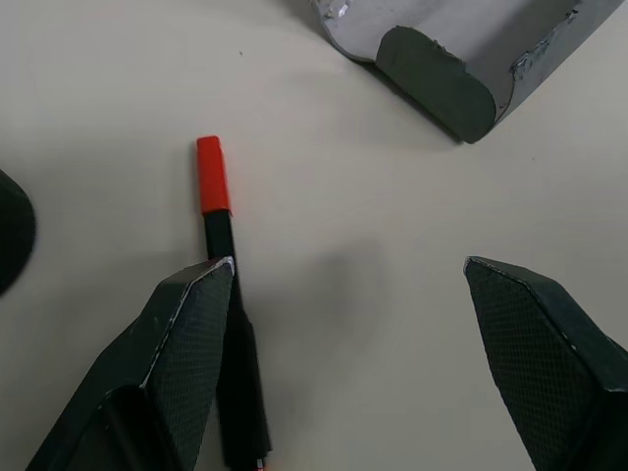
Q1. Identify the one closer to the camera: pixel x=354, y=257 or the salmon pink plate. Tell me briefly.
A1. I don't see the salmon pink plate anywhere in the frame.

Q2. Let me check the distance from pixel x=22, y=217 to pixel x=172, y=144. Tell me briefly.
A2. Pixel x=172, y=144 lies at a distance from pixel x=22, y=217 of about 5.8 centimeters.

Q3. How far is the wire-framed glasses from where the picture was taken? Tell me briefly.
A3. I don't see any wire-framed glasses in this image.

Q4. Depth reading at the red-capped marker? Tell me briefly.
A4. The camera sees the red-capped marker at a depth of 11.6 centimeters.

